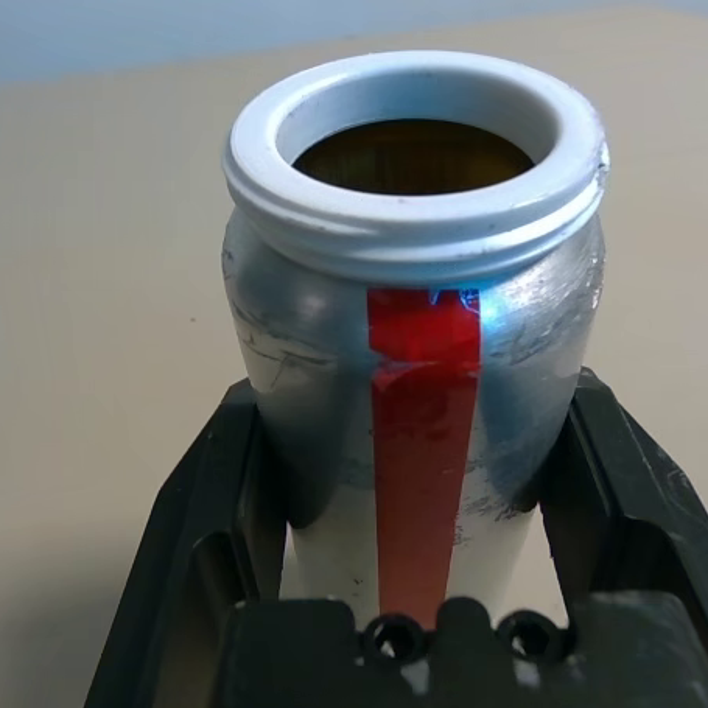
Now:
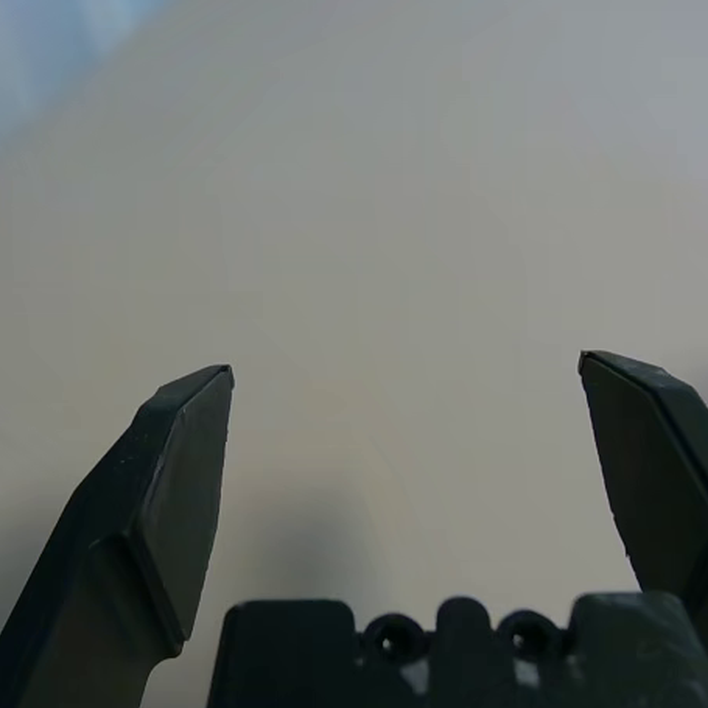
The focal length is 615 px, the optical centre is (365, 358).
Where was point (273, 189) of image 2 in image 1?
out of view
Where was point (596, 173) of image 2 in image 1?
[176, 267]
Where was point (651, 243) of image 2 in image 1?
[211, 339]
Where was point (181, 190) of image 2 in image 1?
out of view
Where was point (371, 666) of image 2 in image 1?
on the gripper
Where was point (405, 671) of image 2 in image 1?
on the gripper
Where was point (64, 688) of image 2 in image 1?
on the gripper
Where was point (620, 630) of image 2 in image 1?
on the gripper
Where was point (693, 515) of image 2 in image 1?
on the gripper
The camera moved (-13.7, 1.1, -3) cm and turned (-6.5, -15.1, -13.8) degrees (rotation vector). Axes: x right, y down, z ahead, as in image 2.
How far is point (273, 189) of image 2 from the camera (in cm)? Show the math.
In image 1: out of view, so can't triangulate
Depth ≈ 36.3 cm
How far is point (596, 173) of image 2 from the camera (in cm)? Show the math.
In image 1: (176, 267)
Lens distortion: small
Without the rotation = (176, 267) rotated by (6.5, 15.1, 13.8) degrees = (374, 176)
Parallax in x = 374 - 596 = -222 px
Pixels from centre = 374 - 365 = 9 px
Depth = (focal length * move right - pixels from centre * move ahead) / parallax = (615 * (-13.7) - 9 * (-3)) / (-222) = (-8425.5 - (-27)) / (-222) = -8398.5 / (-222) = 37.8 cm
